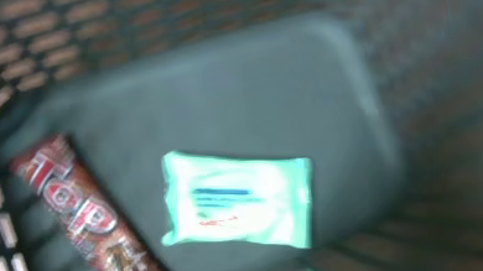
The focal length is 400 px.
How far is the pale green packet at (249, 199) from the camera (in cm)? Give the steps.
Real size ≈ 13.7 cm
Opposite edges: (165, 198), (310, 201)
Size in pixels = √((310 − 165)² + (201 − 198)²) = 145 px
Depth = focal length × real size ÷ size in pixels = 400 × 13.7 ÷ 145 = 37.8 cm
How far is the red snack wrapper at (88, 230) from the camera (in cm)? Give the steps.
Real size ≈ 4.3 cm
Opposite edges: (73, 243), (114, 211)
Size in pixels = √((114 − 73)² + (243 − 211)²) = 52 px
Depth = focal length × real size ÷ size in pixels = 400 × 4.3 ÷ 52 = 33.1 cm
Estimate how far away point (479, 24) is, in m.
0.268
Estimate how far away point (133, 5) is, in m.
0.302
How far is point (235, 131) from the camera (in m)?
0.399
